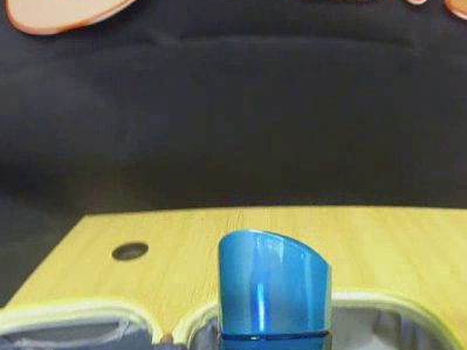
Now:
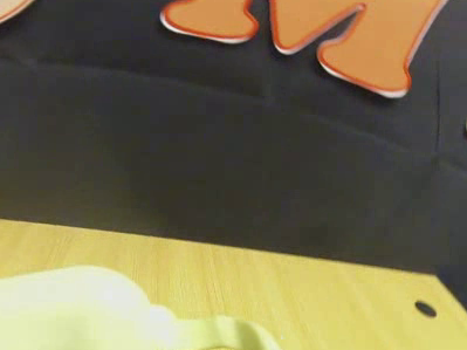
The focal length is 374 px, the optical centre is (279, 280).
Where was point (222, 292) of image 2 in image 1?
[415, 250]
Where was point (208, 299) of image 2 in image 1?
[403, 257]
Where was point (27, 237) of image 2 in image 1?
[190, 221]
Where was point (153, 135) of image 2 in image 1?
[314, 94]
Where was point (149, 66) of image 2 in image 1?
[293, 27]
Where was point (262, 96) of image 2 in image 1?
[411, 45]
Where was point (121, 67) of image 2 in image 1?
[265, 32]
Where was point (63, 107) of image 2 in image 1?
[214, 76]
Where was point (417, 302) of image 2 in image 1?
out of view
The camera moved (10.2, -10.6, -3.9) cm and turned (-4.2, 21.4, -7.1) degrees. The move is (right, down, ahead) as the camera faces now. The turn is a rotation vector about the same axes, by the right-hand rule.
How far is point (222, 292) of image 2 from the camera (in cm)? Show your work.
Same point in image 1: (415, 250)
Lens distortion: too large to triangulate
Depth ≈ 64.5 cm
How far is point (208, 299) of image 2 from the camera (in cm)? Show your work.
Same point in image 1: (403, 257)
Lens distortion: too large to triangulate
Depth ≈ 62.2 cm
